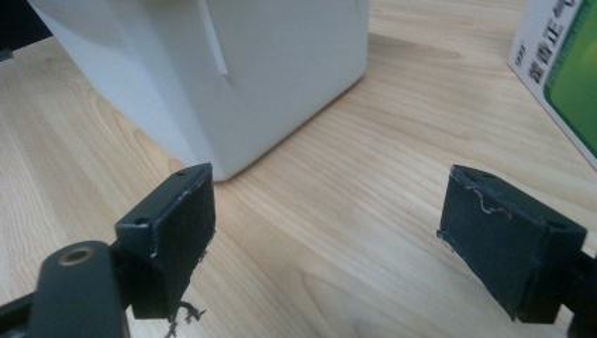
<question>The surface at 210,300 closer than 110mm to the lens?</question>
<answer>No.</answer>
<question>Depth of the surface at 100,200 from the viewer? A rough figure will do.</question>
<answer>Along the camera's viewing axis, the surface at 100,200 is 194mm out.</answer>
<question>How far does the camera sit from the surface at 161,175? A rough figure will do.</question>
<answer>The z-distance from the camera to the surface at 161,175 is 202mm.</answer>
<question>Depth to the surface at 276,57, please. A rough figure will do.</question>
<answer>The surface at 276,57 appears at a camera distance of 164mm.</answer>
